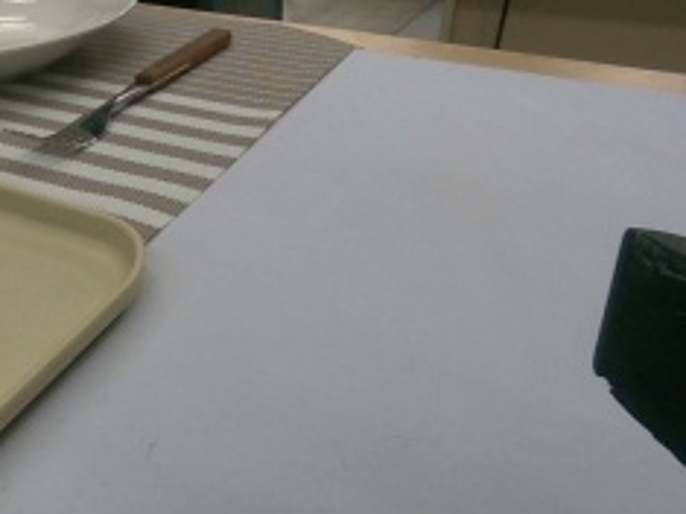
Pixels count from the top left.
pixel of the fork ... (132, 91)
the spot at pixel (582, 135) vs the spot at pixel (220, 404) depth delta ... 16.1 cm
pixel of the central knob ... Not in frame
